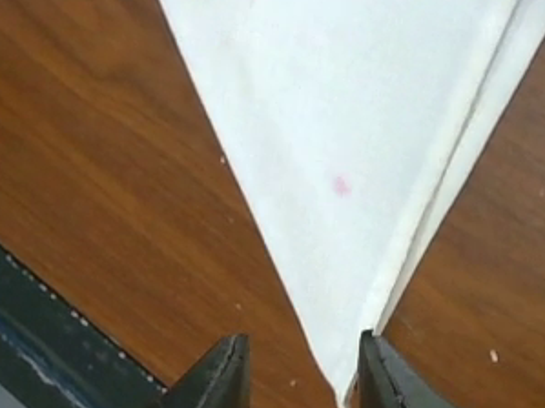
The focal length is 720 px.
Give an estimate of the distance between the surface at (485, 24) and the surface at (491, 301). Use m.

~0.112m

Need depth of the surface at (276, 119) from the camera. Use m.

~0.314m

Tell me the distance from the viewpoint to the surface at (491, 301). Use m.

~0.294m

Estimate how far the surface at (252, 301) lies from the surface at (412, 121) in the physical scene. Use m.

~0.133m

What's the range from the camera to the surface at (237, 299) (m)?

~0.369m

